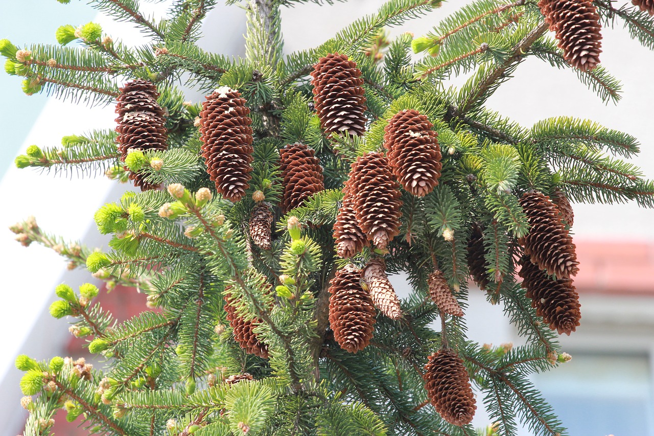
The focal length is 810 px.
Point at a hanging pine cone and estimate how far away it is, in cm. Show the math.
Pixel: (228, 141)
Opposite edges: (222, 86), (234, 202)
Apparent span = √((234 − 222)² + (202 − 86)²) = 117 px
Physical span ≈ 11.0 cm
Distance = focal length × physical span ÷ apparent span = 810 × 11.0 ÷ 117 = 76.2 cm
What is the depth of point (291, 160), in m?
0.83
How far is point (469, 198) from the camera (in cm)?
75.9
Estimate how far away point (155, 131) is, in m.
0.83
